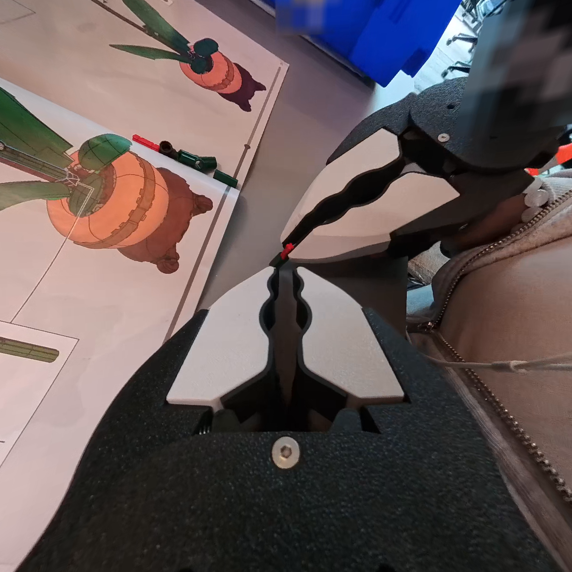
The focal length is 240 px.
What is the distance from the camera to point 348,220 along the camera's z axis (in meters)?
0.13

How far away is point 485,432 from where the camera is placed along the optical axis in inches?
5.26

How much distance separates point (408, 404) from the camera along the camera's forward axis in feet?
0.20

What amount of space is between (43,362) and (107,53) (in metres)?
0.21

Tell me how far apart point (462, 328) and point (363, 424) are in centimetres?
14.8

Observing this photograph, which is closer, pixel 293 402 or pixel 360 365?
pixel 360 365

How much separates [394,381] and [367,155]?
12.7 centimetres

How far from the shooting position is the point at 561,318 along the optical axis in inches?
4.83

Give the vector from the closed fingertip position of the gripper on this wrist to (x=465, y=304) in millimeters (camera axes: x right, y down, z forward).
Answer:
(127, 22, 25)

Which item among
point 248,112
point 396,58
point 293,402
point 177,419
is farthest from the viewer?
point 396,58

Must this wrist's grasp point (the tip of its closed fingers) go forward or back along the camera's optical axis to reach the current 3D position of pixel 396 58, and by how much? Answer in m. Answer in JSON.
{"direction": "forward", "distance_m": 0.140}

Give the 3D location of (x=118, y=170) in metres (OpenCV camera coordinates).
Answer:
(-0.089, -0.061, 0.128)

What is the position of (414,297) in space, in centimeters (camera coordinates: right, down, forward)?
(12.0, 1.1, 22.3)

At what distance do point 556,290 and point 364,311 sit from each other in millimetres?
122

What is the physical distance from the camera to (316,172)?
0.709ft

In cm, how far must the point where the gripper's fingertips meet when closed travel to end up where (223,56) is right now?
22.1

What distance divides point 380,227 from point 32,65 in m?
0.22

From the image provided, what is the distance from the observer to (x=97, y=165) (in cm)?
12.5

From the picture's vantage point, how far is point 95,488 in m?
0.05

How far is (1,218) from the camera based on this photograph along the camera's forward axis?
10.8cm

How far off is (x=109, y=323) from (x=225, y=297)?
6.1cm

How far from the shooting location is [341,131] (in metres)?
0.26

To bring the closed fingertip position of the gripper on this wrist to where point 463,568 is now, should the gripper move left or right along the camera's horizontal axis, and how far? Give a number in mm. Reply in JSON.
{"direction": "right", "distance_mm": 27}

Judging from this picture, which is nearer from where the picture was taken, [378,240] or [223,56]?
[378,240]

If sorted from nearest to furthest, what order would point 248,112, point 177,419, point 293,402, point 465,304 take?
point 177,419 → point 293,402 → point 465,304 → point 248,112

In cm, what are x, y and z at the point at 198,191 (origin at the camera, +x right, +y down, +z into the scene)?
(-5.2, -5.6, 14.4)

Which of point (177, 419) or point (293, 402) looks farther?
point (293, 402)
